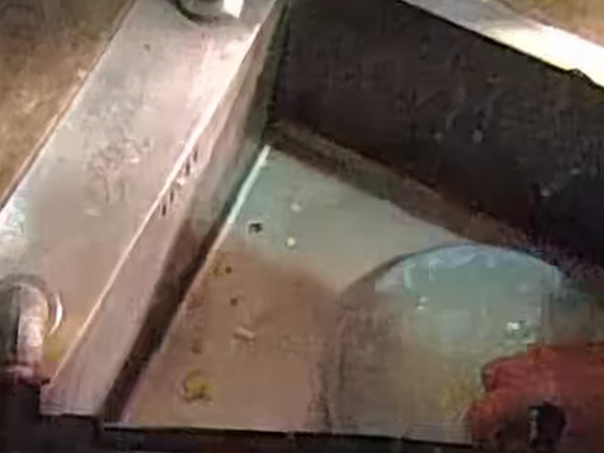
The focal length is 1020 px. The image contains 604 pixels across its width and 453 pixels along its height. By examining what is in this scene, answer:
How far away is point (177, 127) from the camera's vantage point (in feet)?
1.921

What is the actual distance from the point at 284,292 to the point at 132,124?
233 mm

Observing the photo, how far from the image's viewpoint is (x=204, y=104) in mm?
593

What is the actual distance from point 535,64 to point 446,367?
9.41 inches

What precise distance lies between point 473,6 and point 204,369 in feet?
1.041

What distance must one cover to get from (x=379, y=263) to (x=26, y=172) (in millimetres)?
312

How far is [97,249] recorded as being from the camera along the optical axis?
0.555 metres

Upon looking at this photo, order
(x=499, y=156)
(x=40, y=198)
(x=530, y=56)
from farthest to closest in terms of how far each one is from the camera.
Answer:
(x=499, y=156), (x=530, y=56), (x=40, y=198)

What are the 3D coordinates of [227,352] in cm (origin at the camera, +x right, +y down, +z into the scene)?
(-5.6, 9.3, 75.2)

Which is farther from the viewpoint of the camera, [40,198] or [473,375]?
[473,375]

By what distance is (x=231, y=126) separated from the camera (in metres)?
0.663

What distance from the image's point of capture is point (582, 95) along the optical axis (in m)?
0.628

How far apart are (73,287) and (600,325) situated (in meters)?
0.399

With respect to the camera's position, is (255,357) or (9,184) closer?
(9,184)

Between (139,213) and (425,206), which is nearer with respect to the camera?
(139,213)

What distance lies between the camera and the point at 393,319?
0.764 m

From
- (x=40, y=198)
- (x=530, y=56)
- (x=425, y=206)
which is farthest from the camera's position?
(x=425, y=206)

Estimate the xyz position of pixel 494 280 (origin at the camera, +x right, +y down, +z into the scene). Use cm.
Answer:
(14.1, 4.0, 76.8)

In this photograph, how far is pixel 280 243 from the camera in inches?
30.96

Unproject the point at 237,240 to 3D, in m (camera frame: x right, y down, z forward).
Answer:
(-0.050, 0.011, 0.784)

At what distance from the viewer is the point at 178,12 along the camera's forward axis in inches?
24.08

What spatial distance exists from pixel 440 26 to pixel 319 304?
0.235 meters

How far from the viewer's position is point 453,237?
79.7cm
